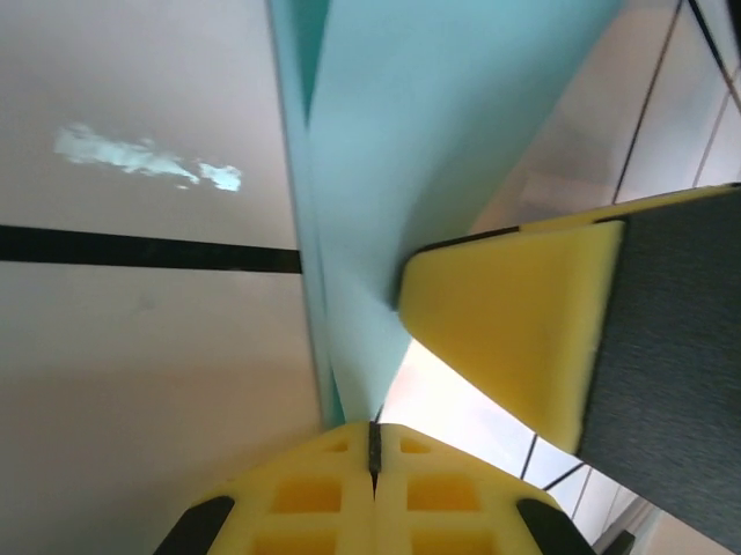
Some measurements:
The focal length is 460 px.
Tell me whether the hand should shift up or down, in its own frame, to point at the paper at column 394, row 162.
up
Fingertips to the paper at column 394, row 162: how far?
5.7 centimeters
